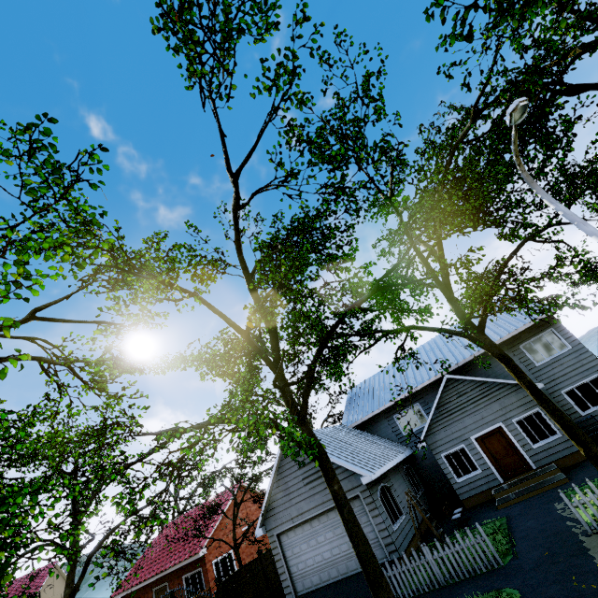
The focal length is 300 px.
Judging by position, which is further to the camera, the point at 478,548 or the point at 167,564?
the point at 167,564

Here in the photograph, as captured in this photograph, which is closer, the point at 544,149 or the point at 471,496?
the point at 544,149

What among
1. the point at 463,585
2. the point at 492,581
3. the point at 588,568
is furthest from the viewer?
the point at 463,585

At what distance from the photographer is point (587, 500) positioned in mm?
8438

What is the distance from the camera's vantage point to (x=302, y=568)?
13.7 metres

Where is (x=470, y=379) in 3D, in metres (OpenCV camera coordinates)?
(9.43, 4.44, 16.44)

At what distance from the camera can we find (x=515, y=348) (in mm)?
18188

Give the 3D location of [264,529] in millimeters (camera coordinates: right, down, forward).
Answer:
(-1708, 11537, 14977)

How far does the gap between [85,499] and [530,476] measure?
17.9m

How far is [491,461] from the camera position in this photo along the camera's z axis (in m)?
15.1

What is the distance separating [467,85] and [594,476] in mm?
14574

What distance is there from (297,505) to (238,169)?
15.0 meters

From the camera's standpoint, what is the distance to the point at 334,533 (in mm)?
13422

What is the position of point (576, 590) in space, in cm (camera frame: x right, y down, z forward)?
(614, 645, 661)

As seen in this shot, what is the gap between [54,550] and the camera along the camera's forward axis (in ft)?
25.4

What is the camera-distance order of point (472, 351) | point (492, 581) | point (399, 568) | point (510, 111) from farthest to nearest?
point (472, 351)
point (399, 568)
point (492, 581)
point (510, 111)

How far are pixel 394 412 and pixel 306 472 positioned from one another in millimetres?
8726

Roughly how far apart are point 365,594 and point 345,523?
4881mm

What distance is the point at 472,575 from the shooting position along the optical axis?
927cm

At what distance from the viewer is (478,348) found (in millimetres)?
18828

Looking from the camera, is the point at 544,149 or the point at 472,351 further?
the point at 472,351

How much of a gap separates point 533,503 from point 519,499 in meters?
1.06

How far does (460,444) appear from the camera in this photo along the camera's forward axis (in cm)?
1589
